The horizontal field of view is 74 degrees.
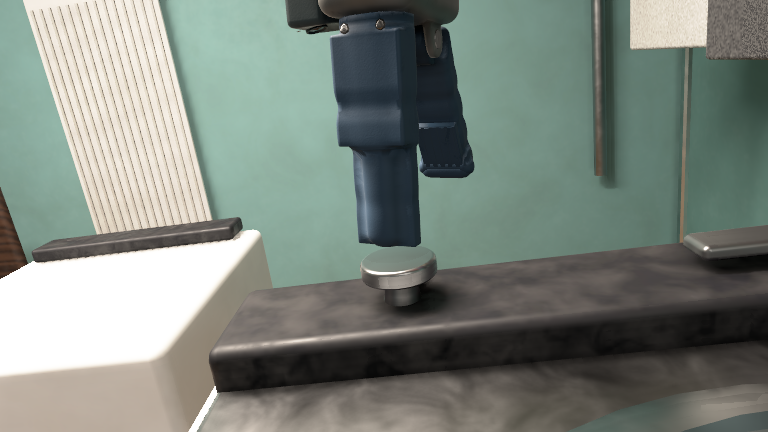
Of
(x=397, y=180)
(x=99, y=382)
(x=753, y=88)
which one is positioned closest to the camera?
(x=397, y=180)

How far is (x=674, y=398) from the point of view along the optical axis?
1.070 ft

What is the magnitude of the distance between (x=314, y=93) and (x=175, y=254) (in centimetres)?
133.9

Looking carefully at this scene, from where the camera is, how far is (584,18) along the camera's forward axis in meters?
2.330

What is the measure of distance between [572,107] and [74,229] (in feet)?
8.647

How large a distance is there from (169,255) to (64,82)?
161.8 cm

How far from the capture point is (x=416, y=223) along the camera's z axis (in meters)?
0.258

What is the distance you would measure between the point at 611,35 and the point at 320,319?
237.3 cm

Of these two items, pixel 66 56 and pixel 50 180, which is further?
pixel 50 180

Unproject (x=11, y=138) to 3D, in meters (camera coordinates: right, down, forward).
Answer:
(-1.890, -0.393, 2.595)

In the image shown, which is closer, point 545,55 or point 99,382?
point 99,382

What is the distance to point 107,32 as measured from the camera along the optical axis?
92.72 inches

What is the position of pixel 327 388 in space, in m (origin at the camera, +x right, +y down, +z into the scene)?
(-0.047, 0.143, 0.423)

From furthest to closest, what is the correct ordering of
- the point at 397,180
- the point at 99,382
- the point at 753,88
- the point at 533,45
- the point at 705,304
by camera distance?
1. the point at 533,45
2. the point at 753,88
3. the point at 99,382
4. the point at 705,304
5. the point at 397,180

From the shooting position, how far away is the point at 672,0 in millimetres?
1410

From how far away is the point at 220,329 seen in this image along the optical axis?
3.666 feet

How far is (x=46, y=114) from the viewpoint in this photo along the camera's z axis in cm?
255.2

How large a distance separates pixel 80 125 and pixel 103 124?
11.7cm

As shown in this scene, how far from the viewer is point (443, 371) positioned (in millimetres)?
423

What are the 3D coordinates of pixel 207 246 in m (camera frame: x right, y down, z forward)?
(-0.475, 0.082, 1.377)

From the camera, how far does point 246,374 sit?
43.2 centimetres

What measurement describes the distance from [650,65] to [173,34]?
2.241m

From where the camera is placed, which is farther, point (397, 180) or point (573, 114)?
point (573, 114)
